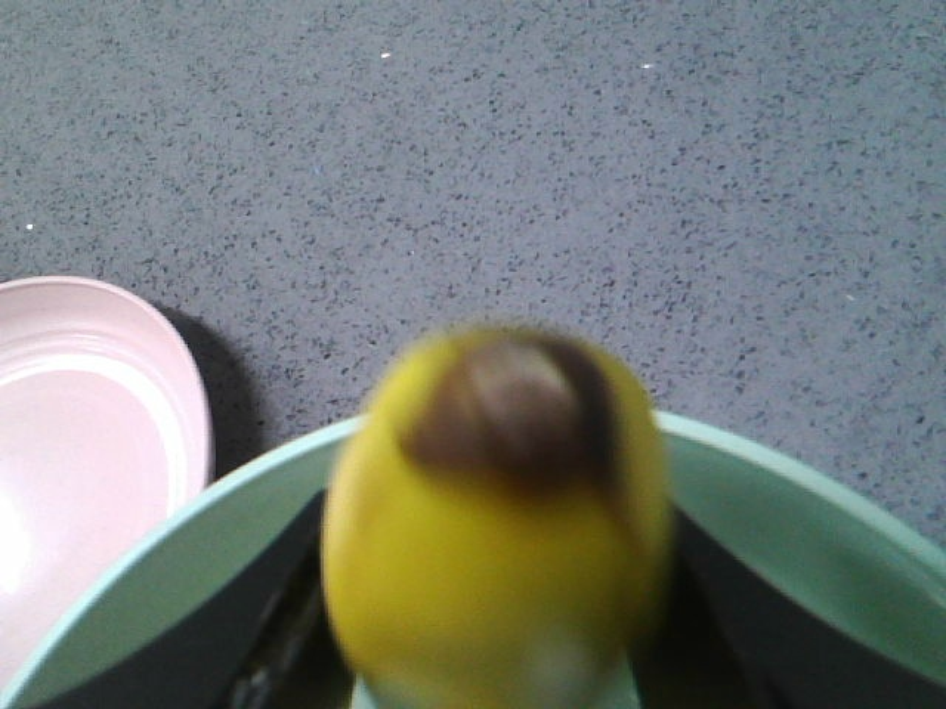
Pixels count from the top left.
(1) Say how far the tool tip is from the bowl at (825, 591).
Solution: 6.1 centimetres
(2) Forward gap along the gripper's axis between gripper tips and the plate at (104, 399)?
Solution: 15.2 centimetres
(3) what sideways move puts the gripper in line with the plate at (104, 399)?
Solution: 13.9 centimetres to the left
